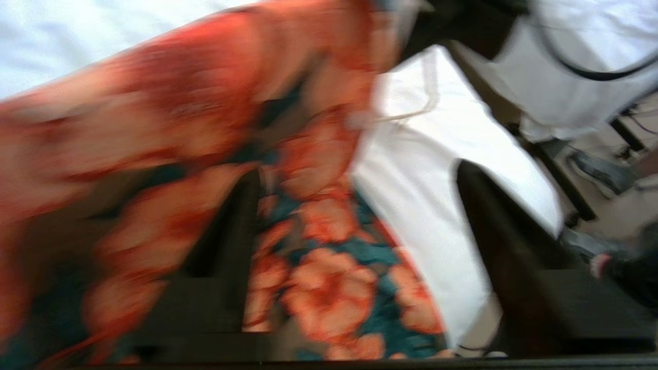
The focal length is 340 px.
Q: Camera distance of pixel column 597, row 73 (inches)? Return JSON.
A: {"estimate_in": 31.6}
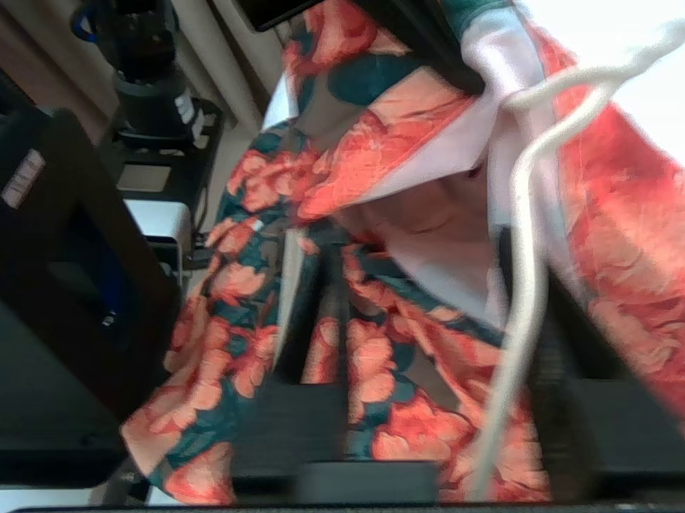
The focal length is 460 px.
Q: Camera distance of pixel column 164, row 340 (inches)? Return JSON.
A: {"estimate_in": 19.3}
